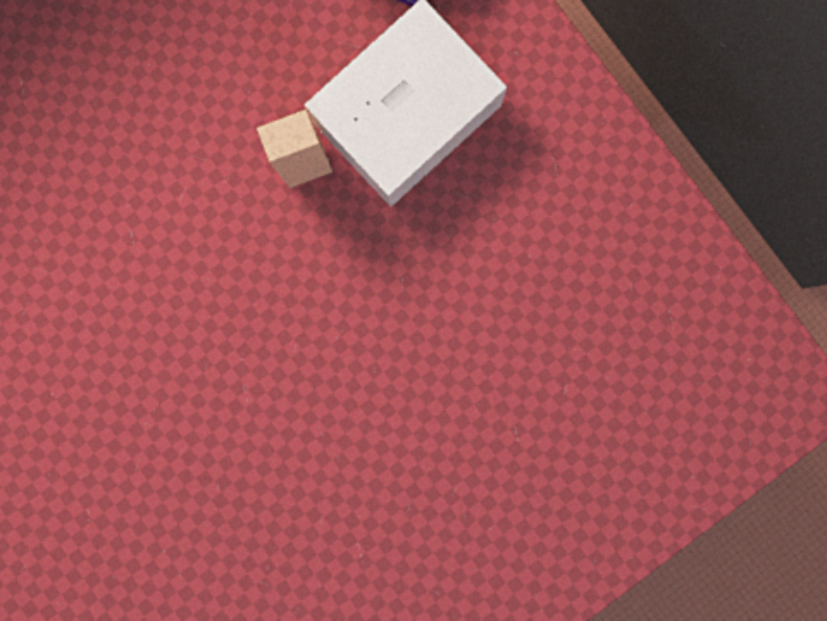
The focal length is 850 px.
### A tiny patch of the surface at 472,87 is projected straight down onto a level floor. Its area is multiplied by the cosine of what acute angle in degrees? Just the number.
0

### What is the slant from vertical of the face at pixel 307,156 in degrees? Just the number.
1

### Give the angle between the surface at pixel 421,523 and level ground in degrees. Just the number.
0

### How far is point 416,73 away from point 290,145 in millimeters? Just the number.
152

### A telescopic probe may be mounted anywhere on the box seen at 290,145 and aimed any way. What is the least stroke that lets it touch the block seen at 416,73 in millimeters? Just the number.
7

